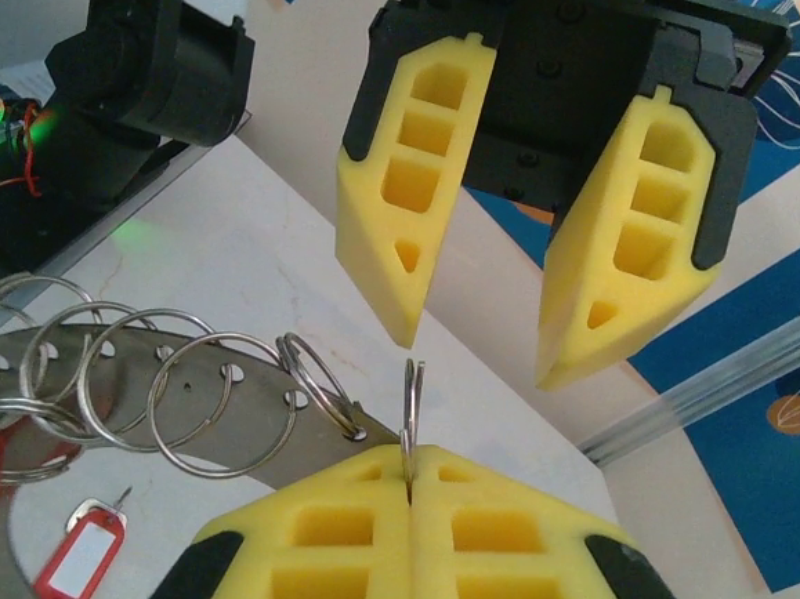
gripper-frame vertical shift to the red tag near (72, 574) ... 5.6 inches down
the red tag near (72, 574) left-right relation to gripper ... Left
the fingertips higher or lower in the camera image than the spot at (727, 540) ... Higher
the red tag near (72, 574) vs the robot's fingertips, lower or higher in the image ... Lower
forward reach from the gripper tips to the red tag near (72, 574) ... 3.0 inches
